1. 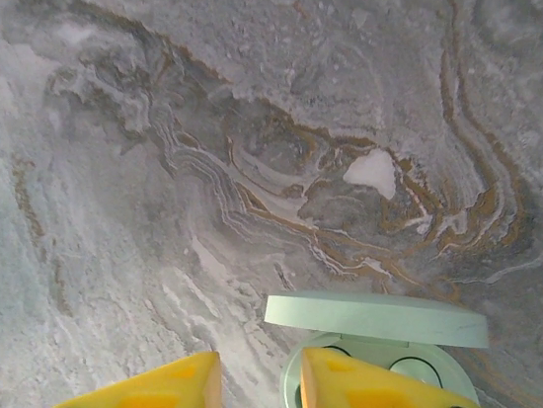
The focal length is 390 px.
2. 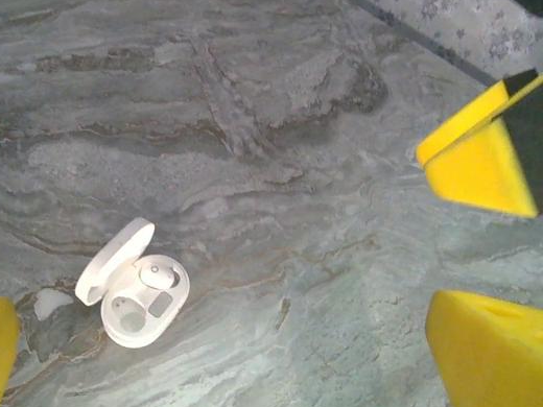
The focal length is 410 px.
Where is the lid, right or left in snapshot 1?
right
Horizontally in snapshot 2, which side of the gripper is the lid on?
left
